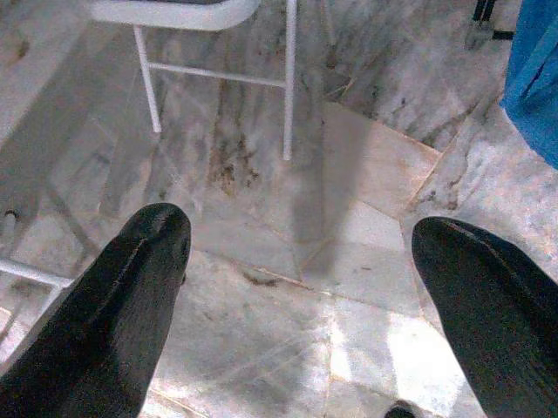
A straight line from point (x=191, y=351) to the chair legs at (x=288, y=87) would be 595 millimeters long.
The chair legs at (x=288, y=87) lies at roughly 762 millimeters from the camera.
Between point (x=398, y=402) and point (x=500, y=37), the more distant from the lens is point (x=500, y=37).
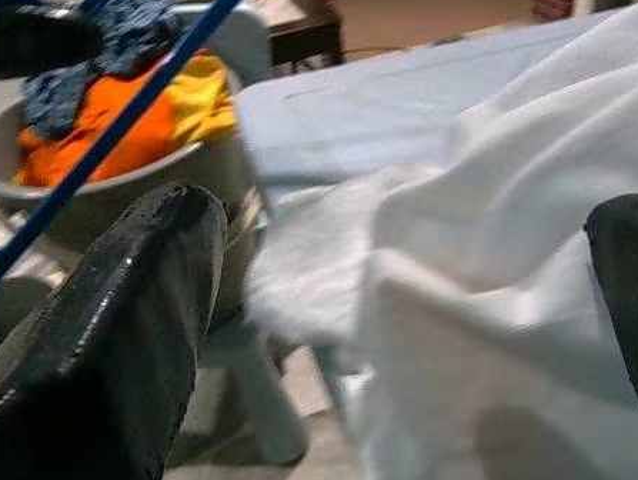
A straight line from point (x=534, y=409) to point (x=62, y=312) would be 102 millimeters long.
Point (x=62, y=312) lies at roughly 67 millimeters from the camera.
Between point (x=294, y=186) and point (x=223, y=439), the more distant from the lens is point (x=223, y=439).
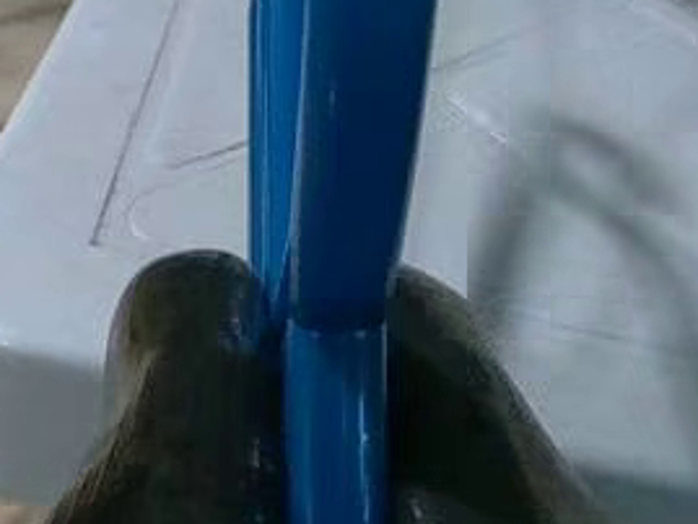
A straight line from point (x=312, y=284) to point (x=221, y=89) would be 215 millimeters long.
Point (x=177, y=120) lies at roughly 255 millimeters from the camera.
Between point (x=268, y=395) and point (x=502, y=221), the more distant from the lens is point (x=502, y=221).
